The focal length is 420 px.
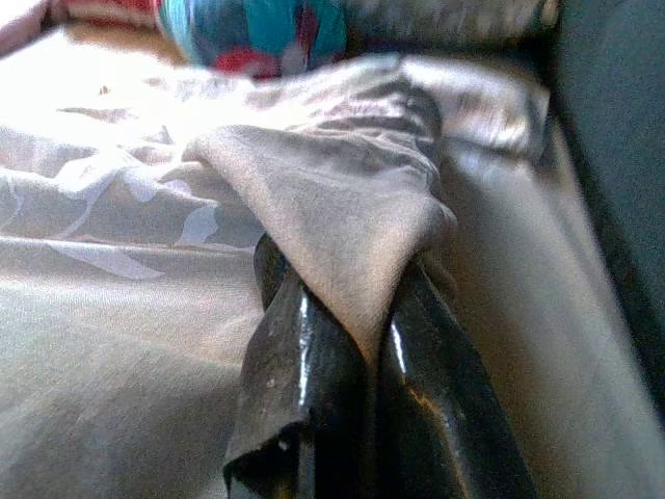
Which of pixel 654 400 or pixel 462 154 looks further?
pixel 462 154

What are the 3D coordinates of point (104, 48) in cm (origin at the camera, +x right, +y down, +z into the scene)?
(-42.1, -36.1, 76.5)

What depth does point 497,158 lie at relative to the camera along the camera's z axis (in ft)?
1.495

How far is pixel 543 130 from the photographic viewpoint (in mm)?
497

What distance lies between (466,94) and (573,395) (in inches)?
13.79

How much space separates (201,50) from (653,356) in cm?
55.9

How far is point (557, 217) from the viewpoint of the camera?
15.68 inches

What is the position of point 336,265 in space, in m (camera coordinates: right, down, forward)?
(0.001, 0.004, 0.066)

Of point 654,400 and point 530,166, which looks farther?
point 530,166

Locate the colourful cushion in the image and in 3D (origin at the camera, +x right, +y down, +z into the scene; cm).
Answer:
[254,31], at (-9.4, -25.5, 49.9)

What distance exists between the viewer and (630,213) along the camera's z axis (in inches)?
13.42

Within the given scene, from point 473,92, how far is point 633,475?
15.81 inches

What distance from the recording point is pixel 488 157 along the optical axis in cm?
45.6

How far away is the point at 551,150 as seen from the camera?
18.60 inches

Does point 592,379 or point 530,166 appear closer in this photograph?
point 592,379

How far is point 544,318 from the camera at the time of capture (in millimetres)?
325

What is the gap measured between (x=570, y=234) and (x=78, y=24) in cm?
99.1

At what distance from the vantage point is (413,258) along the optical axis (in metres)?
0.064
